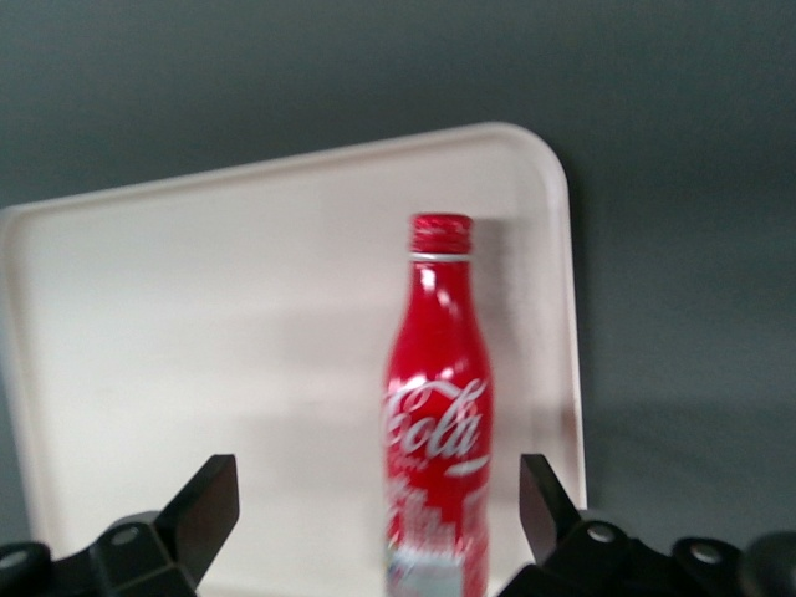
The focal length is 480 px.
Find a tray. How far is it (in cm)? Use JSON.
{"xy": [192, 317], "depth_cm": 30.9}
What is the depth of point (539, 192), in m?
0.24
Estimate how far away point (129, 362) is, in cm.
32.7
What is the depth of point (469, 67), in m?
0.25
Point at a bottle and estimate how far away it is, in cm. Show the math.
Location: (438, 397)
Opposite edges: (382, 405), (491, 405)
Span in the image = 491 − 382 = 109 px
Physical span ≈ 5.2 cm
Distance = focal length × physical span ÷ span in the image = 480 × 5.2 ÷ 109 = 22.9 cm
